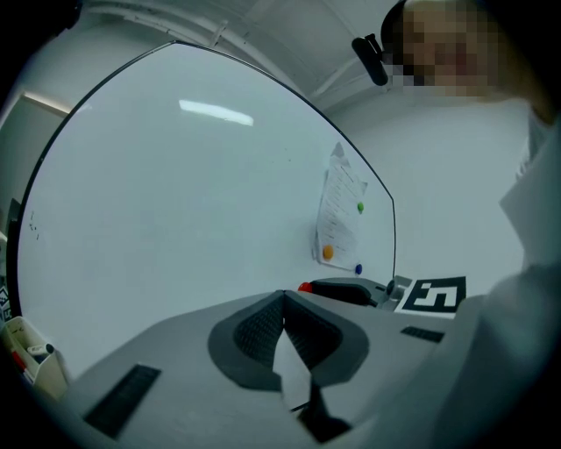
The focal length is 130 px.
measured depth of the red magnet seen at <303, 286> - 7 in
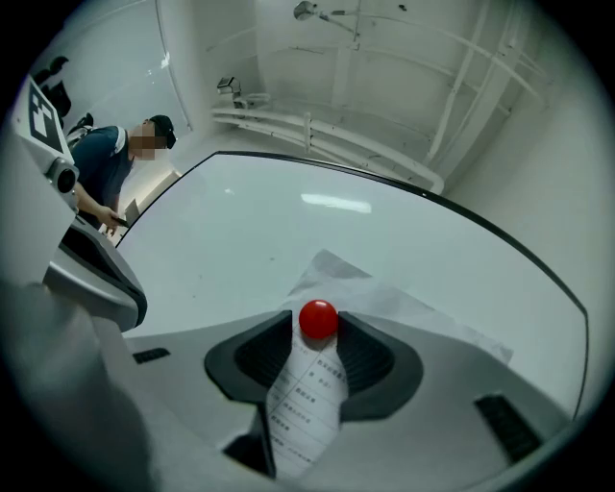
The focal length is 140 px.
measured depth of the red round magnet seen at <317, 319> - 4 in
